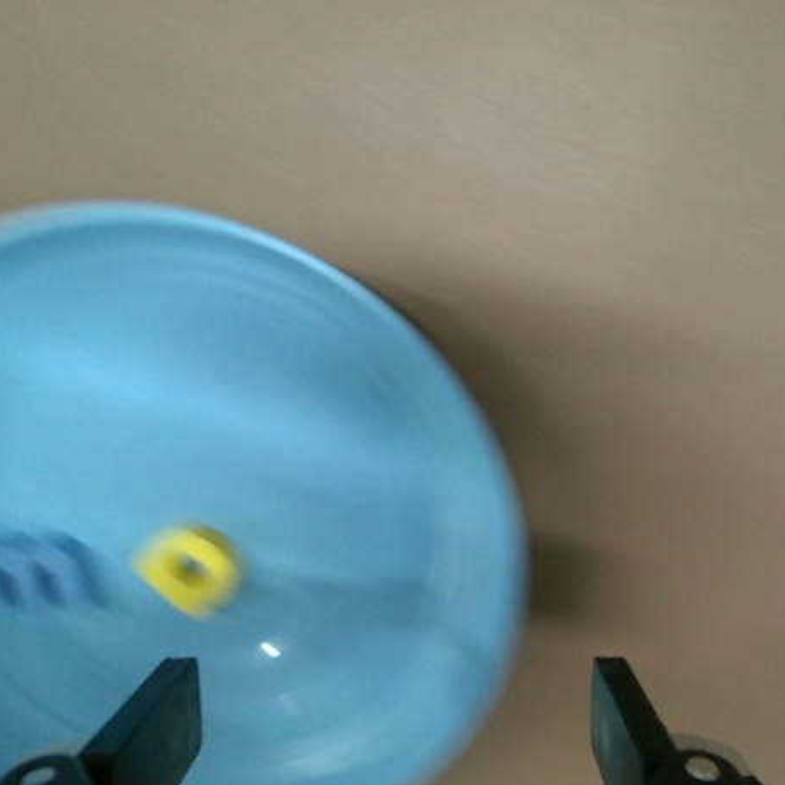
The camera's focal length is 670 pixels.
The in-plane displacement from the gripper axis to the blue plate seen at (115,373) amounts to 0.08 metres to the left and 0.07 metres up.
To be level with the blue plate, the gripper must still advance 0.03 metres.
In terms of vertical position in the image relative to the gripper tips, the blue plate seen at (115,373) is further up.
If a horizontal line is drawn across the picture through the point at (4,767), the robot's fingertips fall above it.
